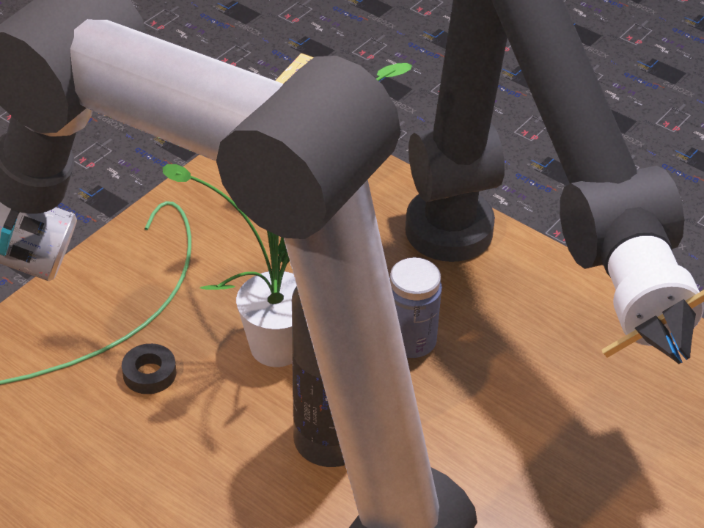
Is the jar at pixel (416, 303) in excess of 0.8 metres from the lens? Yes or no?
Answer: Yes.
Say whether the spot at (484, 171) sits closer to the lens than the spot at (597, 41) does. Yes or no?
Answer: Yes.
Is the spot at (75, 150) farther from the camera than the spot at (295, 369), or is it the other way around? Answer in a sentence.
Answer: Of the spot at (75, 150) and the spot at (295, 369), the one sitting further away is the spot at (75, 150).
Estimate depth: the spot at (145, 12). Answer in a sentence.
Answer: Relative to the camera, the spot at (145, 12) sits at a depth of 3.3 metres.
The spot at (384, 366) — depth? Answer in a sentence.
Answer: The distance from the camera to the spot at (384, 366) is 1.2 metres.
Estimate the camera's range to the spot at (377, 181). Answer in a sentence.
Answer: The scene depth at the spot at (377, 181) is 2.0 metres.
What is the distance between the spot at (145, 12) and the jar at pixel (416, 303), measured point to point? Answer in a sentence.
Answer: Taking depth into account, the spot at (145, 12) and the jar at pixel (416, 303) are 1.9 metres apart.
